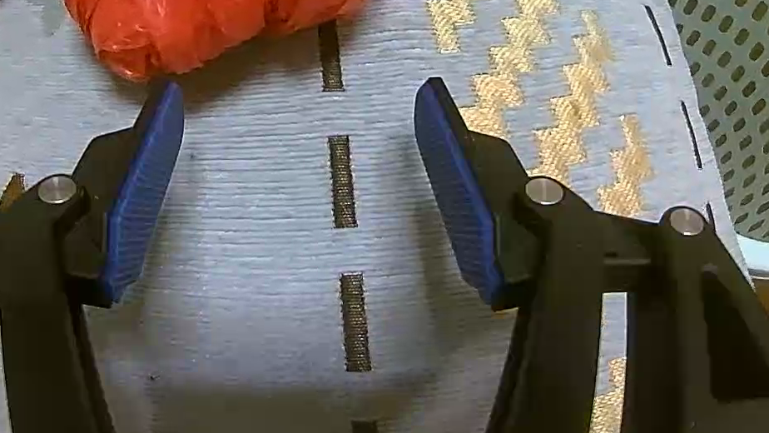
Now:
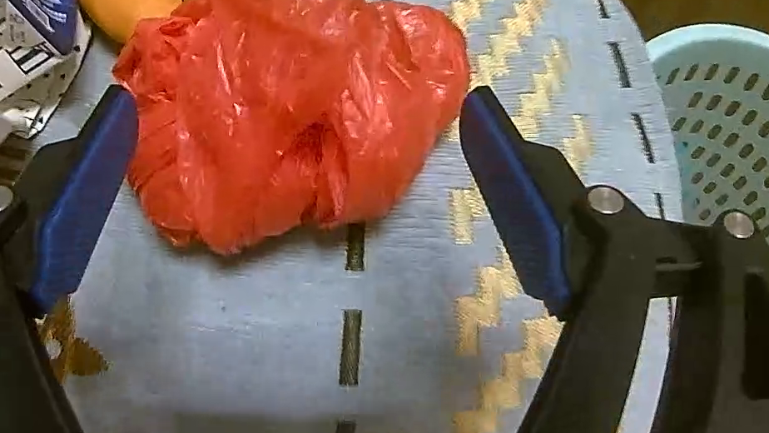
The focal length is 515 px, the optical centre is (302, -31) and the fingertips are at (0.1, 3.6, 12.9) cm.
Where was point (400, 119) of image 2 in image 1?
out of view
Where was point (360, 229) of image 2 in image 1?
[333, 40]
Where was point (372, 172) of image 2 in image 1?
out of view
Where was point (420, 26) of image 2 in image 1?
out of view
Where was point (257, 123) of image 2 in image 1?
out of view
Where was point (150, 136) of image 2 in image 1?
out of view
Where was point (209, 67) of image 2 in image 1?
out of view
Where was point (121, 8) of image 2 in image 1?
out of view
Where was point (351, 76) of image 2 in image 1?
out of view
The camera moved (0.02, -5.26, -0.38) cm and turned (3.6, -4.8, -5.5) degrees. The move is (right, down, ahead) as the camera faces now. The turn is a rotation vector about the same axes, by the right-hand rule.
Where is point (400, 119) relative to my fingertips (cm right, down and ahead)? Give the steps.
In image 1: out of view, so can't triangulate
Estimated depth ≈ 13.3 cm
Right of the camera ≈ 2.7 cm
Down from the camera ≈ 4.1 cm
Offset = (right, down, depth) − fingertips = (2.7, 4.1, 13.3) − (0.1, 3.6, 12.9) = (2.6, 0.5, 0.4) cm
Between the fingers? maybe
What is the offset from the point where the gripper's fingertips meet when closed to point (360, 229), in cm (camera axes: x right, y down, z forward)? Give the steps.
In image 1: (333, 40)
Lens distortion: too large to triangulate
Estimated depth ≈ 15.9 cm
Right of the camera ≈ 2.0 cm
Down from the camera ≈ 8.9 cm
Offset = (right, down, depth) − fingertips = (2.0, 8.9, 15.9) − (0.1, 3.6, 12.9) = (1.9, 5.3, 3.0) cm
Between the fingers? no
